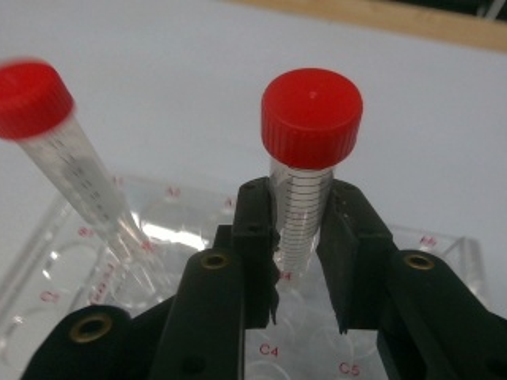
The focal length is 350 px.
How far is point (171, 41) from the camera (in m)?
0.308
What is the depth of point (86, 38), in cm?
31.0
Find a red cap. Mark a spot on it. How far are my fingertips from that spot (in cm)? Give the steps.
Where the fingertips would meet: pixel (289, 209), depth ≈ 11.2 cm
Red cap: pixel (312, 105), depth ≈ 5.7 cm
Forward = object depth - fingertip depth = 5.7 - 11.2 = -5.5 cm
Right of the fingertips ≈ -0.1 cm
Down from the fingertips ≈ -2.0 cm
Straight-line distance = sqrt(forward^2 + right^2 + down^2) = sqrt((-5.5)^2 + (-0.1)^2 + (-2.0)^2) = 5.9 cm
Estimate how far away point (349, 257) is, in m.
0.073
